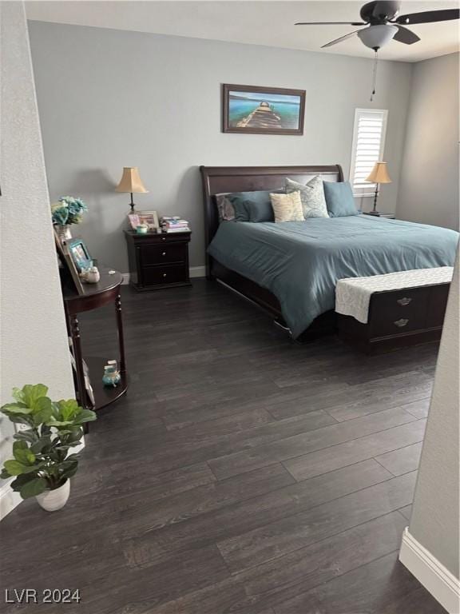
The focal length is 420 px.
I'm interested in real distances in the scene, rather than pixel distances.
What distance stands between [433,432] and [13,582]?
1.56 meters

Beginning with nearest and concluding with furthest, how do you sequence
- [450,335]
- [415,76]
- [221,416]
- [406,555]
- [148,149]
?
1. [450,335]
2. [406,555]
3. [221,416]
4. [148,149]
5. [415,76]

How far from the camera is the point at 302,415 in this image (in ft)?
8.25

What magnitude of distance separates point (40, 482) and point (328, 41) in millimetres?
5123

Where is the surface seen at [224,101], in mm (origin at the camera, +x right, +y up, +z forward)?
(-61, 2420, 4996)

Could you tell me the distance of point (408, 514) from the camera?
1.82 meters

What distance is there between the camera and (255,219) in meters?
4.75

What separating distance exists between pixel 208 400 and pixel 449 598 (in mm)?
1569

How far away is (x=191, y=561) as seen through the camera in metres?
1.59

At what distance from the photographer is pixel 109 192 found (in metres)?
4.77

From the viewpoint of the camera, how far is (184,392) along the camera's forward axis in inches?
108

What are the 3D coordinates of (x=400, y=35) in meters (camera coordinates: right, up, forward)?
(1.44, 2.28, 3.56)

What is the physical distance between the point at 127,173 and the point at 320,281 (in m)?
2.53

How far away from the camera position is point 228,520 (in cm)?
178

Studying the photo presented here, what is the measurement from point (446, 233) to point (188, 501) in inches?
136

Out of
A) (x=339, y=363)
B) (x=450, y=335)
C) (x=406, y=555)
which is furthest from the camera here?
(x=339, y=363)

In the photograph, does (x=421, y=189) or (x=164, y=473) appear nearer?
(x=164, y=473)

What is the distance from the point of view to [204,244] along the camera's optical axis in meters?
5.34

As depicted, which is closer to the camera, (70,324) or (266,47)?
(70,324)

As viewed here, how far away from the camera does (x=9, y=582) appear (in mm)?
1514

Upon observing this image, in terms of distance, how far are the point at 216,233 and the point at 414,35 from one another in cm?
267

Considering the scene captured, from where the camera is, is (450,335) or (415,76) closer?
(450,335)

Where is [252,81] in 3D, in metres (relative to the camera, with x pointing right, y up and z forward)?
(0.27, 2.69, 5.07)
